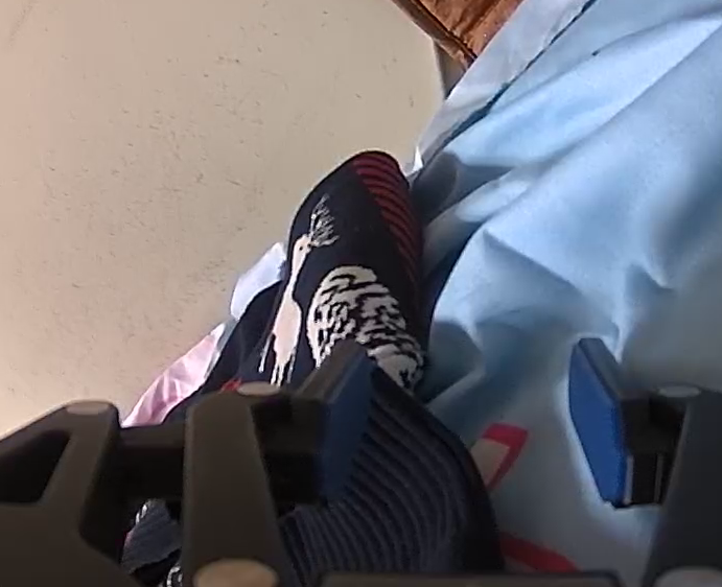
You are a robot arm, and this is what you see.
Input: farther from camera: the spot at pixel (66, 385) than the spot at pixel (464, 306)?
Output: yes
Input: Say the depth of the spot at pixel (214, 464). Measure in inches.
Output: about 3.2 inches
Input: what's the real distance the spot at pixel (66, 385) to the spot at pixel (6, 289)
Measure in inches.
Output: about 3.5 inches
Input: Please report the distance between the lens and the spot at pixel (392, 217). Measure in inches.
Output: about 11.0 inches
Input: What's the distance from my viewpoint to the spot at pixel (264, 242) (inches)?
Output: about 19.2 inches
